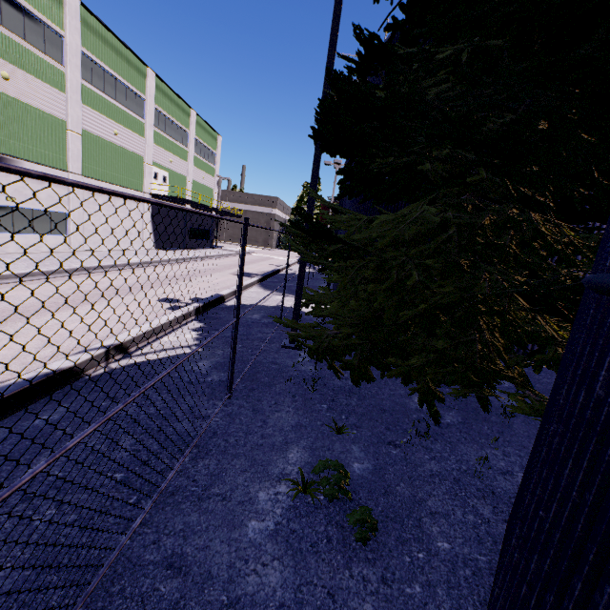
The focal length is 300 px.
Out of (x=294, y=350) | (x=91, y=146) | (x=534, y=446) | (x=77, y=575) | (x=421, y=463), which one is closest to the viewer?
(x=77, y=575)

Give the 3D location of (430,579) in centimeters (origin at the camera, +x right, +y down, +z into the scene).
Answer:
(119, 260, 289)

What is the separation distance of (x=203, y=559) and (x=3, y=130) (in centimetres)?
2243

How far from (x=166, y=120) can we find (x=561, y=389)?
36.1 m

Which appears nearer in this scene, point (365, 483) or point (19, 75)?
point (365, 483)

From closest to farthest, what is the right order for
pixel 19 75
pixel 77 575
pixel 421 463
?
pixel 77 575 < pixel 421 463 < pixel 19 75

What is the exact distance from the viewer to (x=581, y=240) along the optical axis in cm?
473

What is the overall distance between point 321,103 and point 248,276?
17047 millimetres

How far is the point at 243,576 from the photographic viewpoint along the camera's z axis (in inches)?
106

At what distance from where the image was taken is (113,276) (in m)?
15.1

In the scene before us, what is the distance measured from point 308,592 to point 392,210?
1278 cm

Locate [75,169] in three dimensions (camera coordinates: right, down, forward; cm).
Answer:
(-1497, -887, 1992)

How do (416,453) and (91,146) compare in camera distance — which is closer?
(416,453)

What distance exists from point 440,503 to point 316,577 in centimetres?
189

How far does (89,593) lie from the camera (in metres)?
2.33

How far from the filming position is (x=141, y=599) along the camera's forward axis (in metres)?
2.43

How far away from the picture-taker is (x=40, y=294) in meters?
10.6

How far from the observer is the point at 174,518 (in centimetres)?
313

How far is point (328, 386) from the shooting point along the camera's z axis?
6.49 m

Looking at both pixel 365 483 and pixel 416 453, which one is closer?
pixel 365 483

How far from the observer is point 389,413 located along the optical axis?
576 cm

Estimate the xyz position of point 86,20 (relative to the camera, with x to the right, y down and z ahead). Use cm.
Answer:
(-1382, -1797, 1927)

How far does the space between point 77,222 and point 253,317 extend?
17749 millimetres
